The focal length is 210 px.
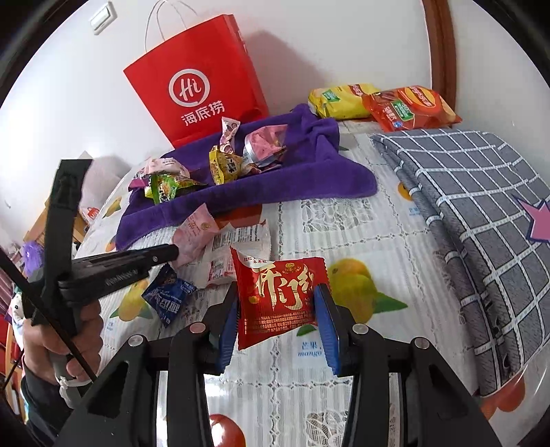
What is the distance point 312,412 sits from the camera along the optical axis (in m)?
0.10

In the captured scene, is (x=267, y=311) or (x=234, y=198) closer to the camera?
(x=267, y=311)

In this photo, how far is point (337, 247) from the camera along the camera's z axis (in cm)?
19.0

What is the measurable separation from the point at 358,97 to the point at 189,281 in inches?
17.14

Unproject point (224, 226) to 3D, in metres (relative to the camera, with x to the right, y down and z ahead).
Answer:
(-0.064, -0.009, 0.241)

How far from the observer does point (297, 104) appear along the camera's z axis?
0.45m

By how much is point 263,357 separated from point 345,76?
55.8 centimetres

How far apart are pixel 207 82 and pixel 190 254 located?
31.3 centimetres

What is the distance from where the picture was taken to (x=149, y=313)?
0.629 ft

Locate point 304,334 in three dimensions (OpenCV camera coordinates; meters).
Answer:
(0.019, 0.075, 0.145)

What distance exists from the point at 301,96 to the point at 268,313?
1.658ft

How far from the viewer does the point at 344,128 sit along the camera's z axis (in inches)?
13.37

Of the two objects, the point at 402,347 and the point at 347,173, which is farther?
the point at 347,173

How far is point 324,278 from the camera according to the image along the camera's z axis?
0.12m

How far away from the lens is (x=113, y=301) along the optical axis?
21.7cm

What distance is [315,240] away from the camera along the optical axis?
0.20 metres

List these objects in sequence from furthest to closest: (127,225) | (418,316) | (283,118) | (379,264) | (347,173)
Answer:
(283,118), (127,225), (347,173), (379,264), (418,316)

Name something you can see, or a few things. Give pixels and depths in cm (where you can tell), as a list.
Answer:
- fruit-print tablecloth [344, 220]: 20.6 cm
- folded grey checked cloth [481, 206]
- blue packet [168, 297]: 18.3 cm
- red paper bag [199, 89]: 30.9 cm
- orange bag [409, 107]: 26.2 cm
- yellow bag [340, 100]: 33.3 cm
